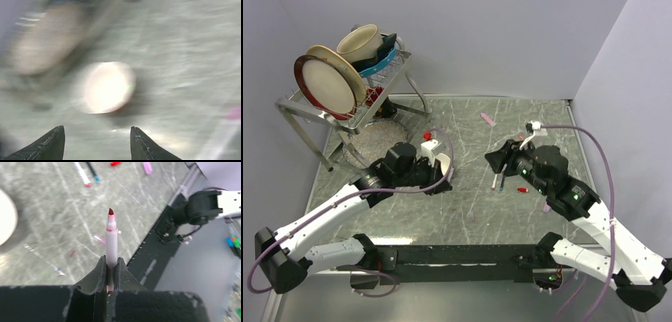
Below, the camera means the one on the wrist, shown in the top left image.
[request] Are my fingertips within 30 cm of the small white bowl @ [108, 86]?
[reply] no
